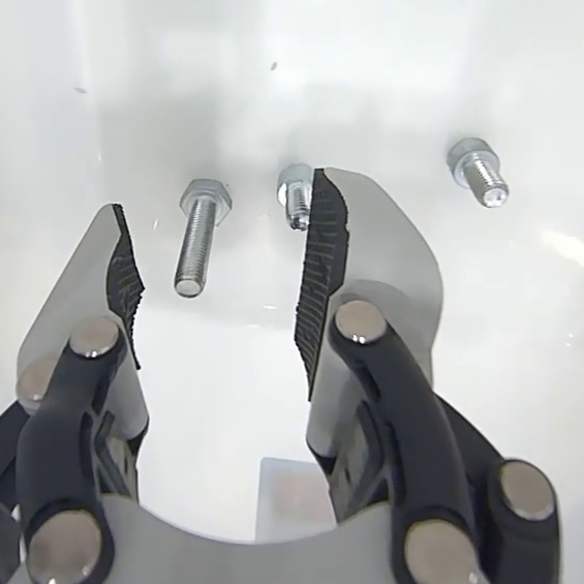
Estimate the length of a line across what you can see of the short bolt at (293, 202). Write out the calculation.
Physical size: about 1.9 cm
Endpoints: (290, 227), (298, 163)
Apparent size = sqrt((298 - 290)^2 + (227 - 163)^2) = 64 px
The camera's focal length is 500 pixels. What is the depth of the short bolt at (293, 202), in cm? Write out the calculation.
Distance from the camera = focal length * physical size / apparent size = 500 * 1.9 / 64 = 14.8 cm
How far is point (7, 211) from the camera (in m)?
0.161
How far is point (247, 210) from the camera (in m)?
0.158
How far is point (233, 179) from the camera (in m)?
0.152
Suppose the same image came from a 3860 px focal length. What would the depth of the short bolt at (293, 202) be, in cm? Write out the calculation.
Distance from the camera = focal length * physical size / apparent size = 3860 * 1.9 / 64 = 114.6 cm
